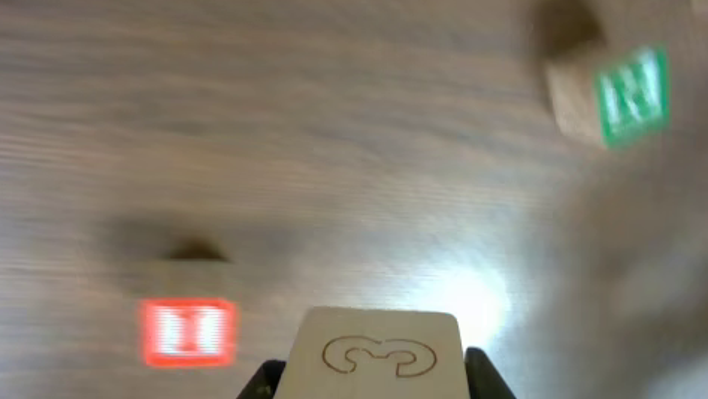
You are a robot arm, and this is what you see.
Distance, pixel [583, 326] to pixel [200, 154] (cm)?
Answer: About 22.5 cm.
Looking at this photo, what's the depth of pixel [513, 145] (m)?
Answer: 0.217 m, roughly.
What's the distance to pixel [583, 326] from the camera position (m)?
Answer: Its depth is about 0.270 m.
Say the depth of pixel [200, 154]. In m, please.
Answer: The camera is 0.188 m from pixel [200, 154].
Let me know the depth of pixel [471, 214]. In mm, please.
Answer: 225 mm.
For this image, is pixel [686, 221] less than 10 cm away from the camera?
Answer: no
